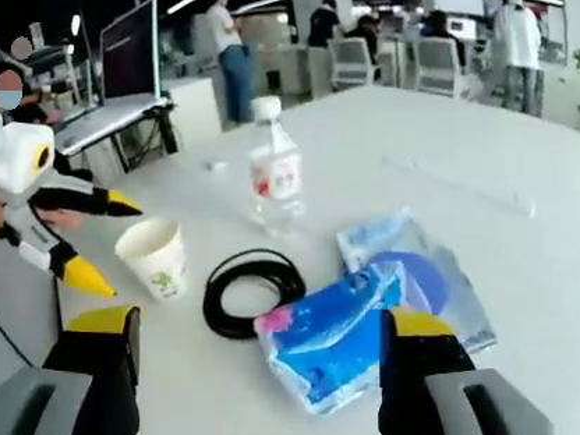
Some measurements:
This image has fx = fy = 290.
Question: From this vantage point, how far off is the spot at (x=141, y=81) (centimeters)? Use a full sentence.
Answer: From the lens, the spot at (x=141, y=81) is about 57 centimeters away.

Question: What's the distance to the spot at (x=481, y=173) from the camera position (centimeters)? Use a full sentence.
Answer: The spot at (x=481, y=173) appears at a camera distance of 46 centimeters.

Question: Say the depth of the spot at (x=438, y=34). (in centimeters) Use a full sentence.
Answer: The spot at (x=438, y=34) lies at roughly 211 centimeters from the camera.

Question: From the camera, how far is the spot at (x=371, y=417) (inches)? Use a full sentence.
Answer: From the viewpoint of this photo, the spot at (x=371, y=417) is 8 inches away.

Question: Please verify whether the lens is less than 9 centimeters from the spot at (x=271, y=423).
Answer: No.

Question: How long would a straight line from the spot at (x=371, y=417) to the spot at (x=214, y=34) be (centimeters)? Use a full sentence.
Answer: Taking depth into account, the spot at (x=371, y=417) and the spot at (x=214, y=34) are 324 centimeters apart.

